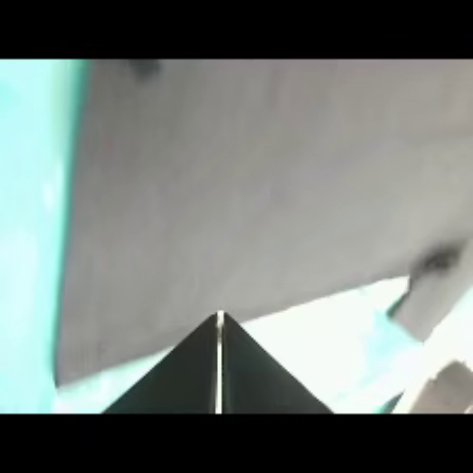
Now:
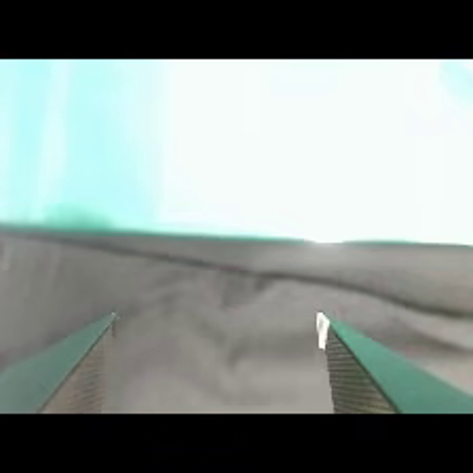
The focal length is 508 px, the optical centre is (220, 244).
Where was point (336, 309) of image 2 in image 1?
out of view
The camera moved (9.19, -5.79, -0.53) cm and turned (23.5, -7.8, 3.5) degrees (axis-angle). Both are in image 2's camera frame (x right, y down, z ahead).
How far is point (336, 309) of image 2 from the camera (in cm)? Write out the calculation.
In image 1: out of view, so can't triangulate
Estimated depth ~ 33.4 cm
